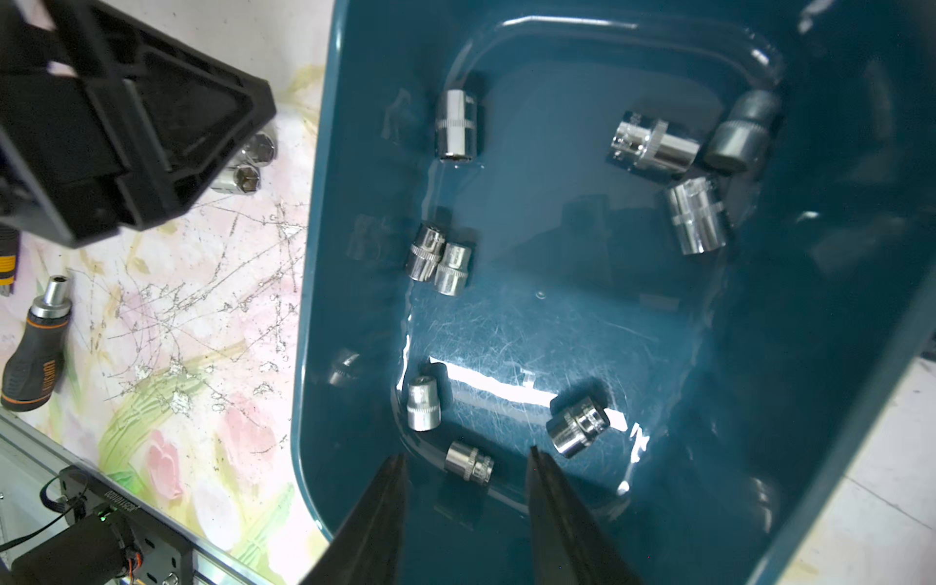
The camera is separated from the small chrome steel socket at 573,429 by 15.5 cm.
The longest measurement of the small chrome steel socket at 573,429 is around 2.8 cm.
